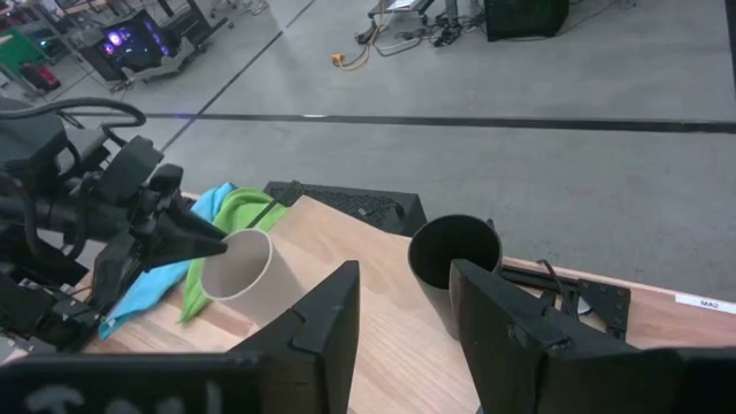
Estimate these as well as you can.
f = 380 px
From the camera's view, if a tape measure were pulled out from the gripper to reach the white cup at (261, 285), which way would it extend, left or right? Left
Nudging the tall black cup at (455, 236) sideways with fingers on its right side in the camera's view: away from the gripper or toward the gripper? Toward the gripper
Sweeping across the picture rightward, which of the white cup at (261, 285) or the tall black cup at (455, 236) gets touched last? The tall black cup
